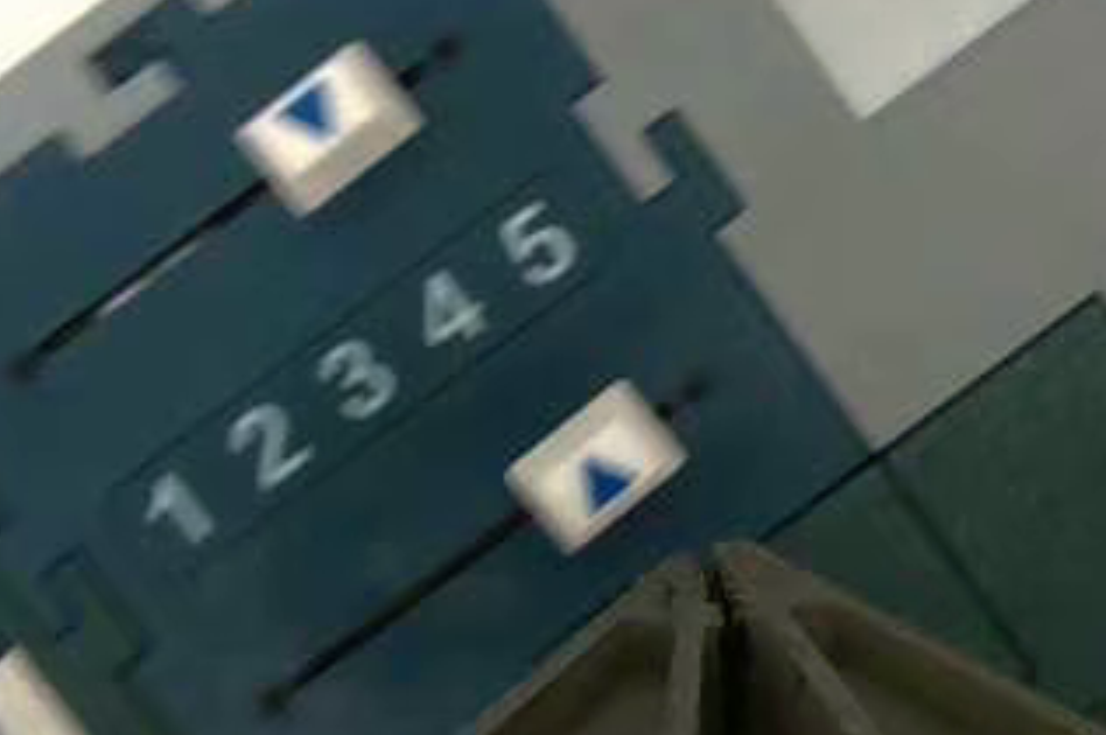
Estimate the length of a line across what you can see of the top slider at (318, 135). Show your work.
Actual size ≈ 2.0 cm
Edge pixels: (266, 177), (393, 78)
Size in pixels = √((393 − 266)² + (177 − 78)²) = 161 px
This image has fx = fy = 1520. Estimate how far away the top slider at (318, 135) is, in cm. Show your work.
Distance from the camera = focal length × actual size / size in pixels = 1520 × 2.0 / 161 = 18.9 cm
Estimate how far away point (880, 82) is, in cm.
20.7
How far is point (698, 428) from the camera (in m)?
0.21
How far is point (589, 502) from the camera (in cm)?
19.5
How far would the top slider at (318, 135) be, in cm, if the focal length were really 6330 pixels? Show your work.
Distance from the camera = focal length × actual size / size in pixels = 6330 × 2.0 / 161 = 78.6 cm
